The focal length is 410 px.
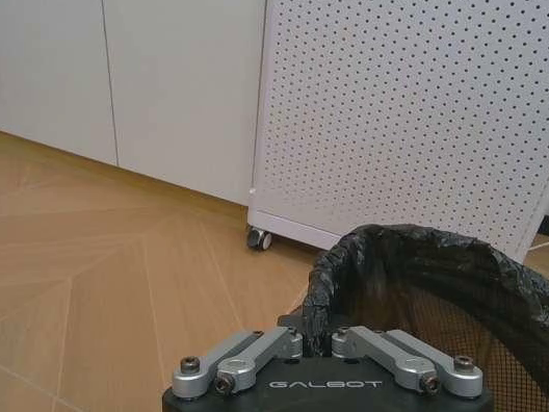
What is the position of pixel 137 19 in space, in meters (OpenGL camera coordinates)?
(-0.294, 0.401, -0.911)

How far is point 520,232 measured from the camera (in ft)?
2.253

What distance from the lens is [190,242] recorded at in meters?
0.947

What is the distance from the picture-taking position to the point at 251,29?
0.811 meters

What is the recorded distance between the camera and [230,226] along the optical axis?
3.385 feet

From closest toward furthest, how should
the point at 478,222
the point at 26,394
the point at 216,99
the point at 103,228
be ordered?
the point at 26,394 → the point at 478,222 → the point at 216,99 → the point at 103,228

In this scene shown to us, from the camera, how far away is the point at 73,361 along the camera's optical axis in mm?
621

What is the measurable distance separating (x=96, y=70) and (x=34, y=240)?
42.5cm

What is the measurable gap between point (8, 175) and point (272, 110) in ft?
2.744

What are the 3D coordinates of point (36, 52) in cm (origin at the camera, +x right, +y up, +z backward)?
(-59.6, 38.4, -106.7)

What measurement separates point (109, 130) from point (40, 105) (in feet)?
0.775

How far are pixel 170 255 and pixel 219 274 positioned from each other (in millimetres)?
128

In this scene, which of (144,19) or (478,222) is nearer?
(478,222)

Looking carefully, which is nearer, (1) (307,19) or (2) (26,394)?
(2) (26,394)

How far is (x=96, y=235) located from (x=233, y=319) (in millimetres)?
413

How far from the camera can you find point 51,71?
42.18 inches

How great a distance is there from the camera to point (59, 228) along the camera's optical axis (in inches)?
37.52

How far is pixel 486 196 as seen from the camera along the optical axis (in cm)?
68.9

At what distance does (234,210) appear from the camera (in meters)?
1.106

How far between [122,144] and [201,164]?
0.237 m

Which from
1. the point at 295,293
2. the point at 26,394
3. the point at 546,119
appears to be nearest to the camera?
the point at 26,394

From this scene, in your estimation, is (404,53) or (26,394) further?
(404,53)

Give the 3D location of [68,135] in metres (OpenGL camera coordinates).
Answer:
(-0.558, 0.189, -1.136)
